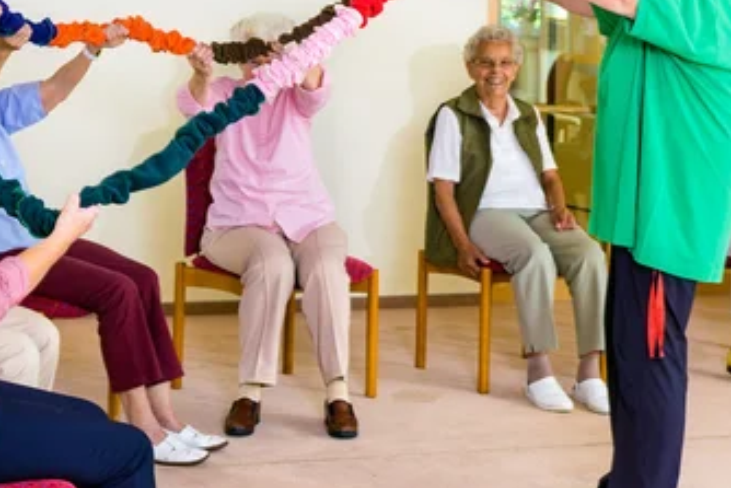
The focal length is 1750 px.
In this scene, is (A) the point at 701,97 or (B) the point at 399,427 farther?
(B) the point at 399,427

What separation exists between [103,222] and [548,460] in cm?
259

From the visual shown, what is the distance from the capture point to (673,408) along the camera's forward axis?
13.5 ft

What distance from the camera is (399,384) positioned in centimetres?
618

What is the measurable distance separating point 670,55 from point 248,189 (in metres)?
2.10

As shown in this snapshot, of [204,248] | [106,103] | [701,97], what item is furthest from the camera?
[106,103]

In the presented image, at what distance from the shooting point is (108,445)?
3.16 m

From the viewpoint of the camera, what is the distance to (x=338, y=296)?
5.61m

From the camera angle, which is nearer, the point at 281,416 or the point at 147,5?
the point at 281,416

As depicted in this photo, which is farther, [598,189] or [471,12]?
[471,12]

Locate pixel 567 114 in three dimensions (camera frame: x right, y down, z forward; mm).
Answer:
(893, -570, 7851)

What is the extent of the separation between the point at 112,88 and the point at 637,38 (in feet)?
11.2

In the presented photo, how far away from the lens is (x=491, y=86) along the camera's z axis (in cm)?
635

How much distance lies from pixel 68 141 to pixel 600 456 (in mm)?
2750

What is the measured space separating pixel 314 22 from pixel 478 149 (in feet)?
5.01

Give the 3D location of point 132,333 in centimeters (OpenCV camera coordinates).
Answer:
(-66, 25, 492)

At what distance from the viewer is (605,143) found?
13.6ft

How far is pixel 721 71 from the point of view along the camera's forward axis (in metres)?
4.01

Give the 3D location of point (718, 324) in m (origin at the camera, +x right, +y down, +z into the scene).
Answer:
(1.47, 0.34, 7.40)

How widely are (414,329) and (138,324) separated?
7.85 ft

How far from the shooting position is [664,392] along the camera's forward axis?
13.4 feet

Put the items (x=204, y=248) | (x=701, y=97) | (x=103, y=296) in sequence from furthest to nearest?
(x=204, y=248)
(x=103, y=296)
(x=701, y=97)

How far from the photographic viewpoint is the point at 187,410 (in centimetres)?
567
